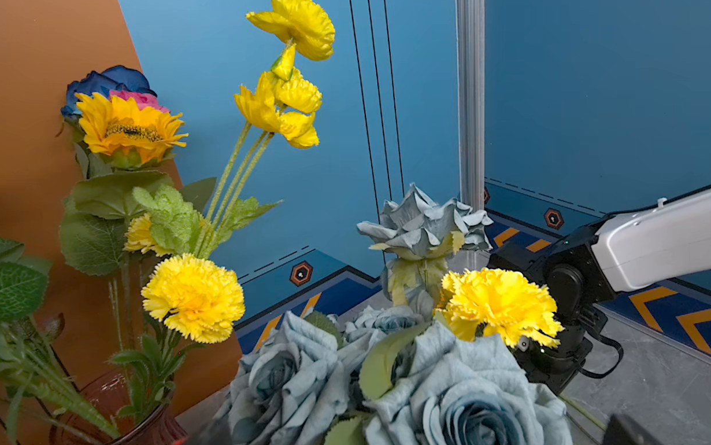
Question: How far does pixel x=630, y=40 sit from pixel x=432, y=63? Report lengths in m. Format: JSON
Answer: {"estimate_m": 0.358}

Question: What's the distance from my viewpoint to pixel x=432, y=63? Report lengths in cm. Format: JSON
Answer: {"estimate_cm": 77.3}

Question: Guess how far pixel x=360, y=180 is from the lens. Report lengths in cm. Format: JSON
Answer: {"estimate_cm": 76.1}

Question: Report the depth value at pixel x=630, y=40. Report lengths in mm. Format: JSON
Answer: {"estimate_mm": 537}

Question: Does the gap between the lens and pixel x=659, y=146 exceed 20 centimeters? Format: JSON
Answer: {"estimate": true}

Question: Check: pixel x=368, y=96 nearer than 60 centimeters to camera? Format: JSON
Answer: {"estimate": false}

